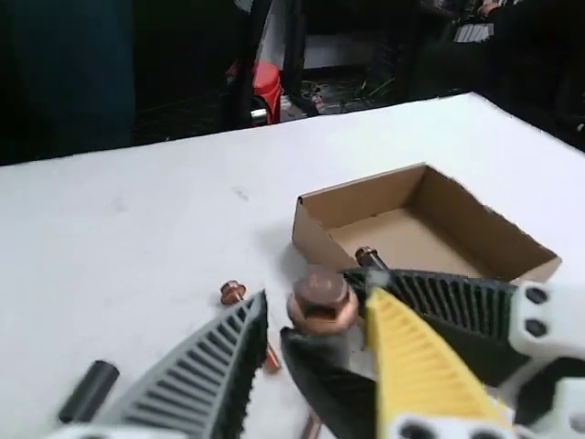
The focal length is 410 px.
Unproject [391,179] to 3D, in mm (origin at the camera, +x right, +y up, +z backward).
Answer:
(98, 43, -415)

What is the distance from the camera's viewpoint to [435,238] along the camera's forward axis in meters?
0.43

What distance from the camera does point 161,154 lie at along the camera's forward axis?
0.47 metres

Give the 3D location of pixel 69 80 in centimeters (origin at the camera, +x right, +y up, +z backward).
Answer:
(-28.9, 18.3, -53.2)

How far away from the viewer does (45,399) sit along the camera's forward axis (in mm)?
249

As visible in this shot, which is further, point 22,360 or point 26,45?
point 26,45

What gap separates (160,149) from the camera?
0.47 m

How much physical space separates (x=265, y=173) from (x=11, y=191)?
0.25 metres

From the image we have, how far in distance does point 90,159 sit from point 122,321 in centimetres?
22.7

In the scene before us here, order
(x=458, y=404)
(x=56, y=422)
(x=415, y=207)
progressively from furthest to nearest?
(x=415, y=207), (x=56, y=422), (x=458, y=404)

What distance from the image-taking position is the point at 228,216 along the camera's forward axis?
0.40 m

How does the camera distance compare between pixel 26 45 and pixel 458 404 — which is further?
pixel 26 45

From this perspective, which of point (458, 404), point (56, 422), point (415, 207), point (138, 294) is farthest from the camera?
point (415, 207)

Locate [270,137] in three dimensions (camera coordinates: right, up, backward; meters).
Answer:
(-0.030, 0.107, -0.519)

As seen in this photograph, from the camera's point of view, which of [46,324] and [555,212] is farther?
[555,212]

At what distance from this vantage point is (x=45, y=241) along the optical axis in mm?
348

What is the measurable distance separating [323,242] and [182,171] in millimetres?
190

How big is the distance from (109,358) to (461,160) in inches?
19.17

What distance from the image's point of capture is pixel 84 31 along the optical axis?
50.6 centimetres

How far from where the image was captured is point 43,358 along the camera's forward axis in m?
0.27

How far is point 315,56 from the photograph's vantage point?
91.44 inches

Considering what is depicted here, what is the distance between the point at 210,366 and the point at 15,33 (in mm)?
550

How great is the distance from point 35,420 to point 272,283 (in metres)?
0.18
